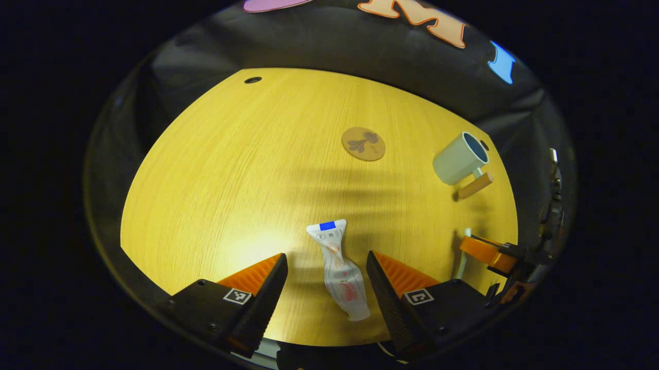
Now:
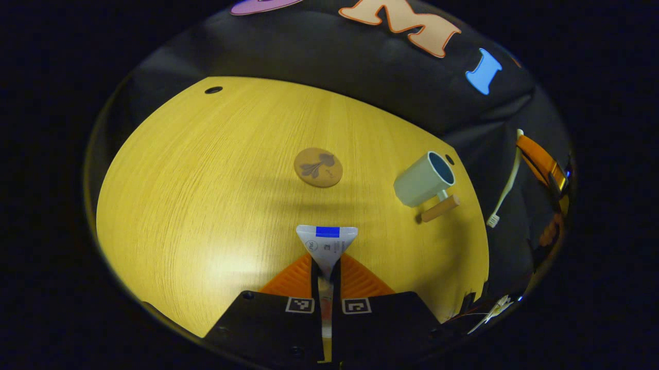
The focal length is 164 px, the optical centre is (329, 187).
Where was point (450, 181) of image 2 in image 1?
[484, 159]
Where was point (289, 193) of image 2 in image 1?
[338, 166]
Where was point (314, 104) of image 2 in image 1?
[353, 90]
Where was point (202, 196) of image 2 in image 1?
[257, 168]
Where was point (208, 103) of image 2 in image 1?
[250, 91]
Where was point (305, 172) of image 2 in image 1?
[352, 147]
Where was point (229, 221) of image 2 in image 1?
[284, 189]
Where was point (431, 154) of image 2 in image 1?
[466, 134]
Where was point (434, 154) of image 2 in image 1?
[468, 135]
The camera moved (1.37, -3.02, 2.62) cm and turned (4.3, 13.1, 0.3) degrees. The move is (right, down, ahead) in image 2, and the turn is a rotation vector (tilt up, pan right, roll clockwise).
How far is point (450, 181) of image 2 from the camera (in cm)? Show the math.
Match in image 1: (484, 159)
Lens distortion: too large to triangulate
Depth: about 23.9 cm
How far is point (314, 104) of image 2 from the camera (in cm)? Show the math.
Match in image 1: (353, 90)
Lens distortion: too large to triangulate
Depth: about 39.1 cm
